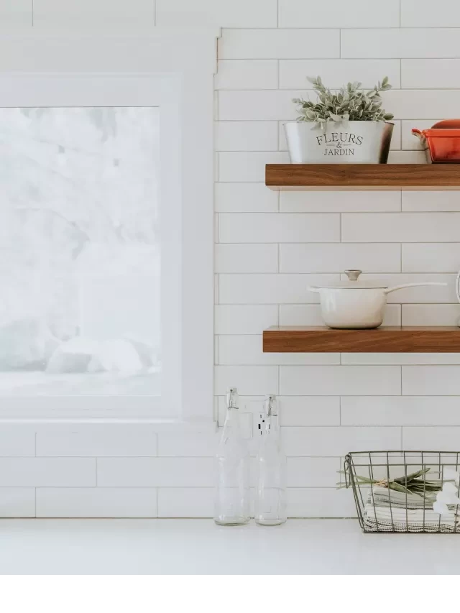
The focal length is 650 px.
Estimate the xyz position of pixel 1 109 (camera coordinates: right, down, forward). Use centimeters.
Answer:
(-66, -57, 186)

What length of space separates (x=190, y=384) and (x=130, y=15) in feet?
3.35

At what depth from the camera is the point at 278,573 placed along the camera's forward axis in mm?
1383

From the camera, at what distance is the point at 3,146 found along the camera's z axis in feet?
6.14

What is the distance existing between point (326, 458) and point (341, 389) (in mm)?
197

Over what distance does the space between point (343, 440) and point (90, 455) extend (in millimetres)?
701

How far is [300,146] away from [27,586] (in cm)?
118

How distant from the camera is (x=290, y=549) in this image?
1.53 meters

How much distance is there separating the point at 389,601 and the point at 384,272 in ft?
2.76

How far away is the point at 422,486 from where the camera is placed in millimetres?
1666

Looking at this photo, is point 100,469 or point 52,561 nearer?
point 52,561

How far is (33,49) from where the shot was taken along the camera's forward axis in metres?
1.77

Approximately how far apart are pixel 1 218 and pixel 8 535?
0.87m

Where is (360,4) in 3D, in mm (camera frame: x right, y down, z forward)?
(354, -818, 1753)

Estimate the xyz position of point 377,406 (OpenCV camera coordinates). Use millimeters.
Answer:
(407, 275, 1781)

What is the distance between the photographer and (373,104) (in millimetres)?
1621

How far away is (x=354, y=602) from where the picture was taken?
1298 mm

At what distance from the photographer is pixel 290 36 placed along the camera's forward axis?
1.76m

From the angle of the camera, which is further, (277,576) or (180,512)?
(180,512)

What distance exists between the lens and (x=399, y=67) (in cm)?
175
